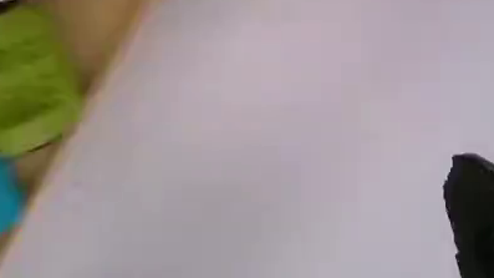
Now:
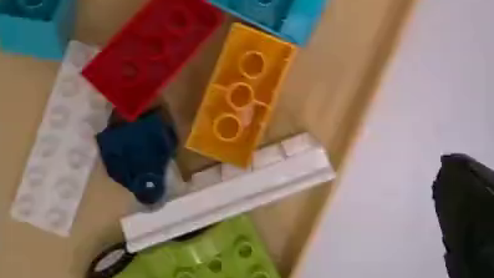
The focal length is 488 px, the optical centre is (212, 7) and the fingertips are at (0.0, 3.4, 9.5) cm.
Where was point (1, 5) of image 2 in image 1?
out of view
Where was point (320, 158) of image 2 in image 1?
out of view
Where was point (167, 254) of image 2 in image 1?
out of view
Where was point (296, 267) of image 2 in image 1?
[101, 73]
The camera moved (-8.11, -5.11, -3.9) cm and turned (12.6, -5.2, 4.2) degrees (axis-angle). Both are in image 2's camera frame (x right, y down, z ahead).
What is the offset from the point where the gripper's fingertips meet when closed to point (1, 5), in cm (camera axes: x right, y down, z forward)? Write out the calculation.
In image 1: out of view, so can't triangulate
Depth by eye ≈ 23.0 cm
Right of the camera = (x − centre x) × depth ÷ focal length = (1 − 212) × 23.0 ÷ 488 = -9.9 cm
Down from the camera = (y − centre y) × depth ÷ focal length = (5 − 7) × 23.0 ÷ 488 = -0.1 cm
Offset = (right, down, depth) − fingertips = (-9.9, -0.1, 23.0) − (0.0, 3.4, 9.5) = (-9.9, -3.5, 13.5) cm
Between the fingers? no
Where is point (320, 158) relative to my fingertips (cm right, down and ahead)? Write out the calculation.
In image 1: out of view, so can't triangulate
Depth by eye ≈ 23.2 cm
Right of the camera = (x − centre x) × depth ÷ focal length = (320 − 212) × 23.2 ÷ 488 = 5.1 cm
Down from the camera = (y − centre y) × depth ÷ focal length = (158 − 7) × 23.2 ÷ 488 = 7.2 cm
Offset = (right, down, depth) − fingertips = (5.1, 7.2, 23.2) − (0.0, 3.4, 9.5) = (5.1, 3.8, 13.7) cm
Between the fingers? no
